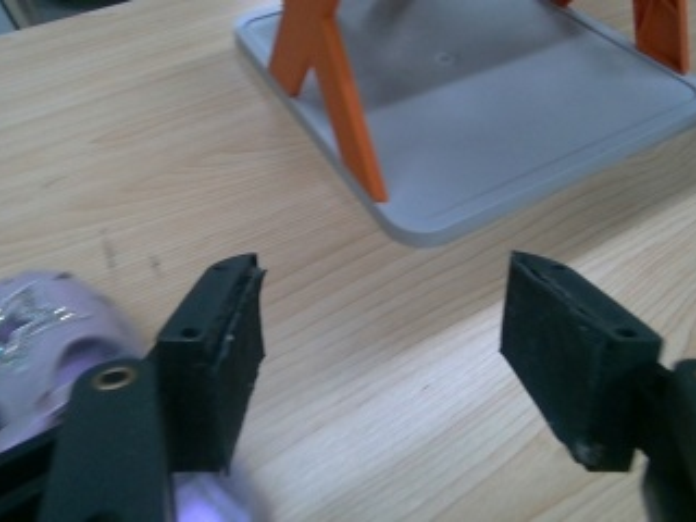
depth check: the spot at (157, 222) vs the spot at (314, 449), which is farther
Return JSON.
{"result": "spot at (157, 222)"}
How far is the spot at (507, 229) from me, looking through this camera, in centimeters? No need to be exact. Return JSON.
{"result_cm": 25}
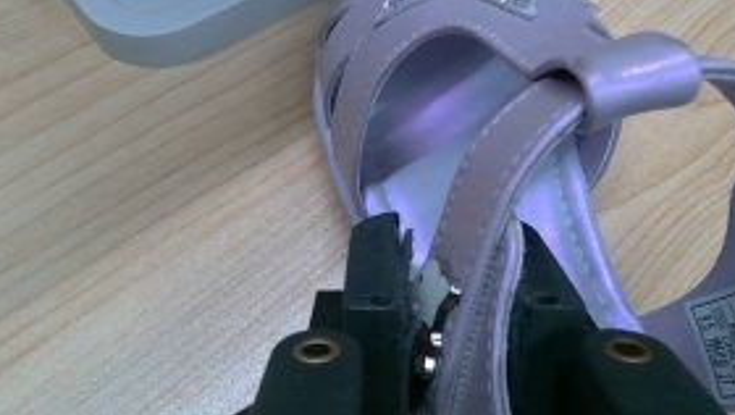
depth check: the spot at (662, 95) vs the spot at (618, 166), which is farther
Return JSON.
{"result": "spot at (618, 166)"}
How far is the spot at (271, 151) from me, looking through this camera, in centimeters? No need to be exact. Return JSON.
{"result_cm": 16}
